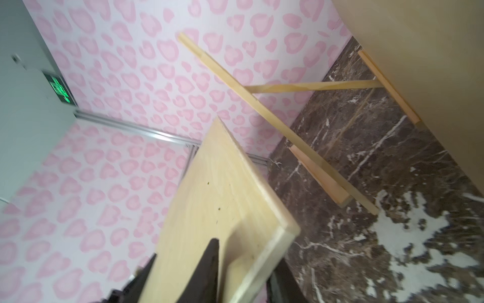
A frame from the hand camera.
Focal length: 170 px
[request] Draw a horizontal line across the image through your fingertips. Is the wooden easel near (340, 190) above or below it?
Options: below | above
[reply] above
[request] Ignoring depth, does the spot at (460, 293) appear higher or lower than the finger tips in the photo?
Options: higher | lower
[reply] lower
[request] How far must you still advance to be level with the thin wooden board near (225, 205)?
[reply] 0.019 m
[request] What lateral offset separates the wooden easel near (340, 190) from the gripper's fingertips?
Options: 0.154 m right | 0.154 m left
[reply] 0.154 m right
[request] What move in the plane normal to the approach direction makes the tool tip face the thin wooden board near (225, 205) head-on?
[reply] 0.010 m left and 0.012 m up
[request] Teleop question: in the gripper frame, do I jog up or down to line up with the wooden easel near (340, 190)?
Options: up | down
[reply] down
